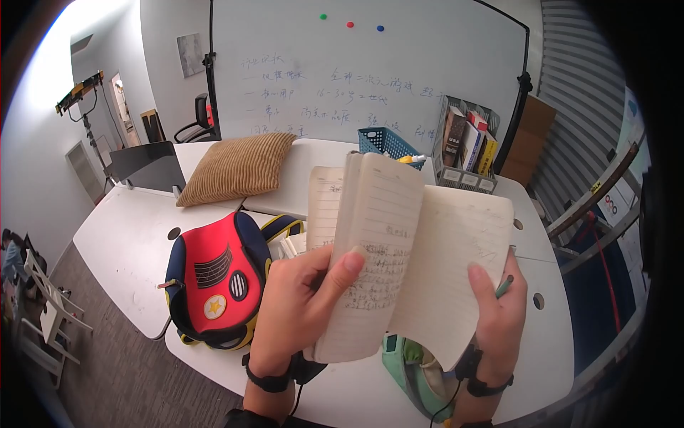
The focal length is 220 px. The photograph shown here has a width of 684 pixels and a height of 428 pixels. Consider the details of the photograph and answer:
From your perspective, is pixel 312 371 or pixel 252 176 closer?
pixel 312 371

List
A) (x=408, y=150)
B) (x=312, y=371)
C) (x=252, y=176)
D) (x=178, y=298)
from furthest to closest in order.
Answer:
(x=408, y=150) > (x=252, y=176) > (x=178, y=298) > (x=312, y=371)

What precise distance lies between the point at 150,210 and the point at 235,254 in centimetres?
60.4

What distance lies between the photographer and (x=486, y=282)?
16.7cm

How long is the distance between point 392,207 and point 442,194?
8.8 centimetres

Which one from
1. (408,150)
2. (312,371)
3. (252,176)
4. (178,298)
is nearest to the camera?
(312,371)

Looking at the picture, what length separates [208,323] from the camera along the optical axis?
375 mm

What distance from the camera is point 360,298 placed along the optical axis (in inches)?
7.42

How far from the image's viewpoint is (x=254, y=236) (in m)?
0.498

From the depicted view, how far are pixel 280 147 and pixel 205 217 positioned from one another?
36.4 cm

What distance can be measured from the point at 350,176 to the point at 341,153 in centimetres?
86.9

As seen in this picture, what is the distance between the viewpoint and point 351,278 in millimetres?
169

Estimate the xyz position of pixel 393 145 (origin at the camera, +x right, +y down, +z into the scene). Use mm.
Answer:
(267, -296, 778)

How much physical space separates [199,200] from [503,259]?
801 mm

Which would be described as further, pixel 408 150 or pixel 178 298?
pixel 408 150

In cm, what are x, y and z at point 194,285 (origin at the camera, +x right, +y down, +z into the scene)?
(-29.8, 14.5, 42.1)

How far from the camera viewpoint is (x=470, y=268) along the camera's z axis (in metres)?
0.187

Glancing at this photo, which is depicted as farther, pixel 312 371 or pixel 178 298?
pixel 178 298

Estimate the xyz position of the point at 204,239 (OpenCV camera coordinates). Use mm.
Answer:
(-306, 44, 500)

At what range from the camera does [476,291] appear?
17.2cm

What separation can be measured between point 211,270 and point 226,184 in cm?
29.6

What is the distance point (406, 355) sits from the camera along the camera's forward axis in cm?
31.9

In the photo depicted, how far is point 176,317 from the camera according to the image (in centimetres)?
33.9
